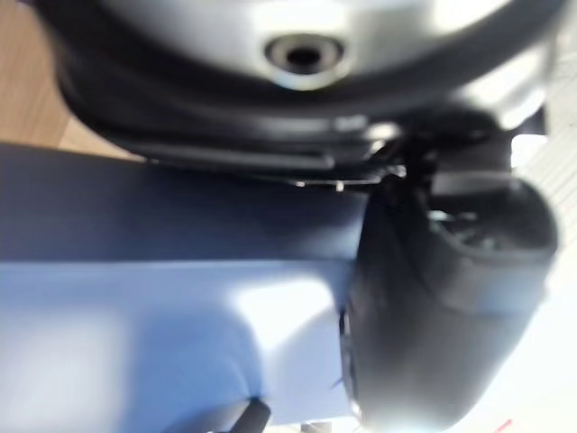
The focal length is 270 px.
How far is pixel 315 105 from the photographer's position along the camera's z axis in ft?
0.129

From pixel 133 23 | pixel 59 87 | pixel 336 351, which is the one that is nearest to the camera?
pixel 133 23

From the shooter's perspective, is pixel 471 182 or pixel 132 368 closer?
pixel 471 182

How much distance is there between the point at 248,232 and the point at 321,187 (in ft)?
0.085

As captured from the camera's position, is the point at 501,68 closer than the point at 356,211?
Yes

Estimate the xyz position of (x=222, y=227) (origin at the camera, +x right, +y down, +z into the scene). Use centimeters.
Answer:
(-1.8, -0.1, 6.1)

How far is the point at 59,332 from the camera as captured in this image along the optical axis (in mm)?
54

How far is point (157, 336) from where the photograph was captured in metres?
0.061

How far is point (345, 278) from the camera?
66mm

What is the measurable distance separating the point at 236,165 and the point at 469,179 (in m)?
0.037

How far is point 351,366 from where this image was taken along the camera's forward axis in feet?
0.197

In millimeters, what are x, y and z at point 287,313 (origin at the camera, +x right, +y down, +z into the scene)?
(-3, 20, 68)

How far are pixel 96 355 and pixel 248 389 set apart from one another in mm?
42

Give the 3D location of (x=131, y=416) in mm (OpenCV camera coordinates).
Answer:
(-45, 49, 72)

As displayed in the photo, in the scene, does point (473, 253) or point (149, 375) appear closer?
point (473, 253)

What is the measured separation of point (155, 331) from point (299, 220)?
42 millimetres

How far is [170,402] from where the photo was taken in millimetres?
75

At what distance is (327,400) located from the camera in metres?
0.096

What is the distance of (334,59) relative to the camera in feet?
0.118

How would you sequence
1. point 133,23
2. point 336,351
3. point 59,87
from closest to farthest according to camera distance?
point 133,23
point 59,87
point 336,351

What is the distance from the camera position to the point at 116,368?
0.205 feet

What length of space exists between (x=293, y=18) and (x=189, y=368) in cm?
7.7

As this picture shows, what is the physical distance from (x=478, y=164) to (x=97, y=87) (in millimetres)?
58
